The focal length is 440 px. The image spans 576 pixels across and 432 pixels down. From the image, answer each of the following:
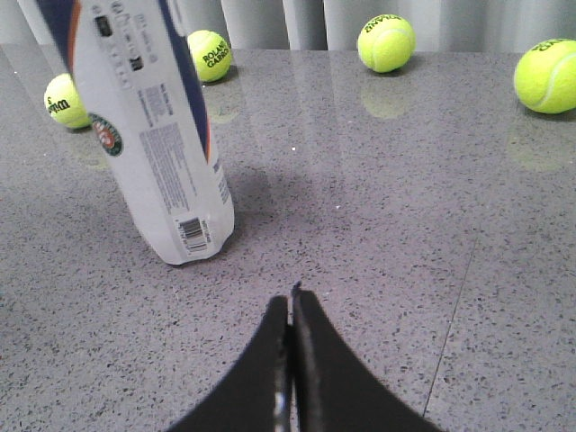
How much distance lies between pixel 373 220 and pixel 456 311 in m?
0.100

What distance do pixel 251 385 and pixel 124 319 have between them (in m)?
0.264

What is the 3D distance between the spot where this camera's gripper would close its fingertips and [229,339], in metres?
0.179

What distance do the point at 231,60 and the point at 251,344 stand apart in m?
0.642

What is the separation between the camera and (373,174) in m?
0.395

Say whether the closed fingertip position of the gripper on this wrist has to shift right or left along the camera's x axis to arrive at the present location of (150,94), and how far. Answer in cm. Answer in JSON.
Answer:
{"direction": "left", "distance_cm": 8.0}

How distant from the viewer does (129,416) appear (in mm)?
254

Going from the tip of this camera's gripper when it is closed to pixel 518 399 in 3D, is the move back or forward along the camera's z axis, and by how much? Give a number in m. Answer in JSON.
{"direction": "forward", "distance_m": 0.110}

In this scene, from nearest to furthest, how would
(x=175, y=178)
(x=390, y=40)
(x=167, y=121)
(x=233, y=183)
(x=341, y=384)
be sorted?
(x=341, y=384), (x=167, y=121), (x=175, y=178), (x=233, y=183), (x=390, y=40)

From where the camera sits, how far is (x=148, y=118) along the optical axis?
26.2 centimetres

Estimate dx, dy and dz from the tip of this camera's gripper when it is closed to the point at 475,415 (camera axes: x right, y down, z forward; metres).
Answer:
(0.092, 0.073, 0.108)

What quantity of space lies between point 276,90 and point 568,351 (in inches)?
16.83

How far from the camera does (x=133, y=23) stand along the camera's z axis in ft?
0.766

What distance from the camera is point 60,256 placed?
0.377 metres

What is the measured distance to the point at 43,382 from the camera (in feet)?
0.922

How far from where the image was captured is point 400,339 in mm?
264

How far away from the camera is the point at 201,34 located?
59.7 cm

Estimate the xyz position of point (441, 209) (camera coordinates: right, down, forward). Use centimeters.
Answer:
(12.1, 0.3, 34.5)

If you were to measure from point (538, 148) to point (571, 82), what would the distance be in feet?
0.216

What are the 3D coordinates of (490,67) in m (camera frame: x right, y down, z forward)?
(0.236, -0.159, 0.515)

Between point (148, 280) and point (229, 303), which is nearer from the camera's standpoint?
point (229, 303)

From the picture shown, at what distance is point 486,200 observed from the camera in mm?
345

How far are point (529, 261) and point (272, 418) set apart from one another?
0.281 metres

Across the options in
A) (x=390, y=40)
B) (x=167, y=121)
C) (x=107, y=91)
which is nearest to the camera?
(x=107, y=91)

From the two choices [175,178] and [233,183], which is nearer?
[175,178]

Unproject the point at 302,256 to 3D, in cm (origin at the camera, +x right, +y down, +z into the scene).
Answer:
(1.3, 3.8, 33.0)

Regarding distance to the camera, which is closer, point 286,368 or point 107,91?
point 286,368
